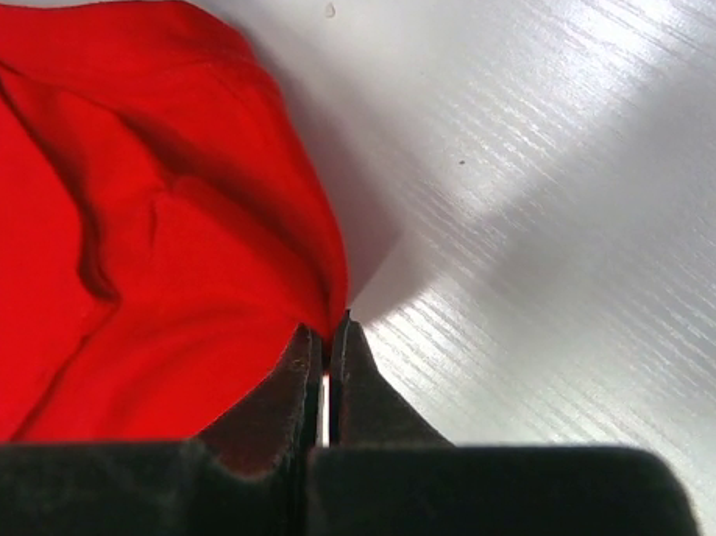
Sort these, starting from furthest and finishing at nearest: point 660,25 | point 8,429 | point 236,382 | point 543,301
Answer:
point 8,429 > point 236,382 > point 543,301 > point 660,25

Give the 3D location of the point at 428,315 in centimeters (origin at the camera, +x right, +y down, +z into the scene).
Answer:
(2.0, 1.4, 17.6)

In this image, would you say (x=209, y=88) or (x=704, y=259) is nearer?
(x=704, y=259)

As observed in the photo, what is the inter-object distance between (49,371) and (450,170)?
164 mm

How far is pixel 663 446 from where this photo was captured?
15.7cm

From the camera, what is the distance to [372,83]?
16.8 centimetres

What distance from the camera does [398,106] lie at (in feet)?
0.544

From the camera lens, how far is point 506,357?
16.9 cm

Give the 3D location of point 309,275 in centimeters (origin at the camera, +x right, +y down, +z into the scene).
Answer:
(-1.4, 0.2, 17.6)

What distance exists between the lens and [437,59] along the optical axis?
159 millimetres

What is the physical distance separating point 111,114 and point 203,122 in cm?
3.5

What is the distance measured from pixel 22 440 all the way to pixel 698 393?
0.235 meters

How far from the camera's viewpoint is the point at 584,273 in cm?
15.5

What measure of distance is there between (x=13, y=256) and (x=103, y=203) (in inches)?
1.98

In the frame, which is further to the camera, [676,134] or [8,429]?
[8,429]

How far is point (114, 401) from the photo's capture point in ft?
0.696

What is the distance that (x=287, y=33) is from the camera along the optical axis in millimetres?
174

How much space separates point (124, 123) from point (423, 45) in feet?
0.325

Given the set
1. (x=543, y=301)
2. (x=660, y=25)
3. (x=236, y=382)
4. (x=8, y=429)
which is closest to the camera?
(x=660, y=25)

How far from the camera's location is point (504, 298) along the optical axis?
165 mm

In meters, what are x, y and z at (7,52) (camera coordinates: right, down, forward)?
(-0.119, -0.073, 0.204)

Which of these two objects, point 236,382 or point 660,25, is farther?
point 236,382

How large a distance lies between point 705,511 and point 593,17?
4.97 inches
